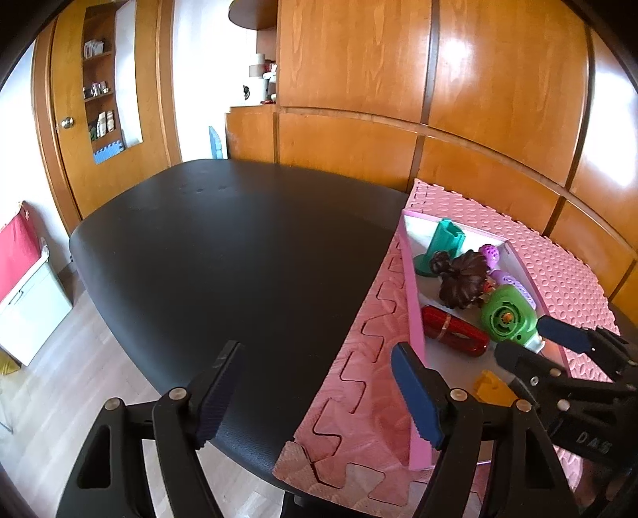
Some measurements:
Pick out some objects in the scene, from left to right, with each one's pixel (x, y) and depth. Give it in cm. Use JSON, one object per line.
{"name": "white mug", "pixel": [258, 87], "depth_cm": 59.6}
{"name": "pink foam mat", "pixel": [350, 448], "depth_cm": 13.4}
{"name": "pink shallow box", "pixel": [416, 230], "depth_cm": 31.6}
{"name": "teal plastic holder", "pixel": [447, 237], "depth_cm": 22.9}
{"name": "red cylinder", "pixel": [451, 331], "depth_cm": 18.0}
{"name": "orange plastic block", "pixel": [489, 389], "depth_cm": 13.8}
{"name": "purple toy microphone", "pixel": [491, 252], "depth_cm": 23.5}

